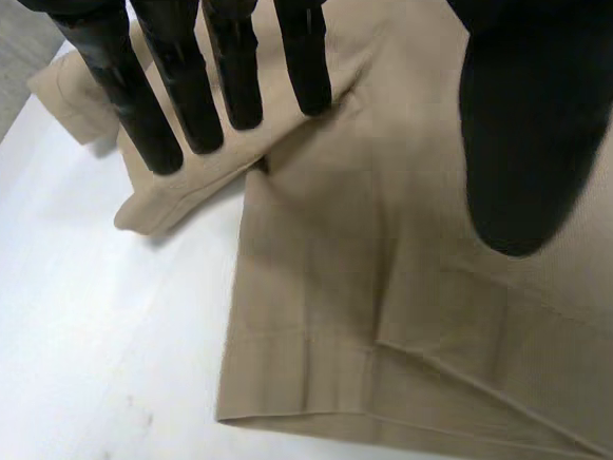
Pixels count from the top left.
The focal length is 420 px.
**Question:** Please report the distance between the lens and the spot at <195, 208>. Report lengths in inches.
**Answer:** 11.5 in

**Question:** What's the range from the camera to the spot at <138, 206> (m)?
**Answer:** 0.278 m

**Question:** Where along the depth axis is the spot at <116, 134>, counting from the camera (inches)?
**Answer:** 15.8 in

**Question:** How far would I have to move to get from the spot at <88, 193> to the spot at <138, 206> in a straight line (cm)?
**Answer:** 14.1 cm

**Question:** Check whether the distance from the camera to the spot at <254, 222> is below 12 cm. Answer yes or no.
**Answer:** no

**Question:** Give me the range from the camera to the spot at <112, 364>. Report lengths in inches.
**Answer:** 10.8 in

